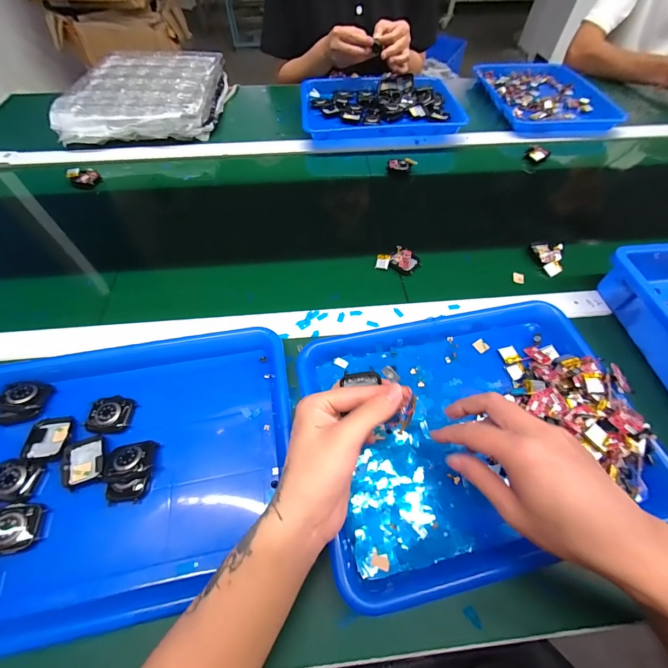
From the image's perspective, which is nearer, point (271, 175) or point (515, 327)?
point (515, 327)

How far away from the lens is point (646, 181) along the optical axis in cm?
117.9

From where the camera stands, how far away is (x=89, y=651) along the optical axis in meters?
0.29

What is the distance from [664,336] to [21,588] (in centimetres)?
66.9

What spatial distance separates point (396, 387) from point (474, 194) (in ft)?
4.65

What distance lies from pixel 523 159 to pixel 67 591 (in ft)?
2.94

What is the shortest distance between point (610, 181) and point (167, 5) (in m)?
1.98

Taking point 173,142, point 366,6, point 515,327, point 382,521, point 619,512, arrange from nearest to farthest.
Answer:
point 619,512 → point 382,521 → point 515,327 → point 173,142 → point 366,6

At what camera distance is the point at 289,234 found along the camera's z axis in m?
1.20

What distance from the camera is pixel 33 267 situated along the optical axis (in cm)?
70.6

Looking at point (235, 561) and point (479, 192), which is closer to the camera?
point (235, 561)

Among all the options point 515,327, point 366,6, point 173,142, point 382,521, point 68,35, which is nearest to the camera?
point 382,521

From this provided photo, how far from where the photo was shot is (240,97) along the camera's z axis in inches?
30.03

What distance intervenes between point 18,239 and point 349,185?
33.80 inches

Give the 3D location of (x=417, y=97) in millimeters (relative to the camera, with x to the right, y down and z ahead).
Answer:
(178, -504, 682)

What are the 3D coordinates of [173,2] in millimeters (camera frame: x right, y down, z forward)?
(-678, -1400, 1356)

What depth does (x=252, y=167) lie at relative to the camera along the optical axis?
639 millimetres

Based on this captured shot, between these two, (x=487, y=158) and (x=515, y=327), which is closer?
(x=515, y=327)

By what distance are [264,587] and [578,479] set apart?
0.702ft

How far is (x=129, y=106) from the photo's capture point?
60.6 cm

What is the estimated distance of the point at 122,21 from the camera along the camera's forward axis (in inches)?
52.26

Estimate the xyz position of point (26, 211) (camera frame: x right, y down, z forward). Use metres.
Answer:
(-0.648, -0.258, 0.674)

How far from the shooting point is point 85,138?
605mm
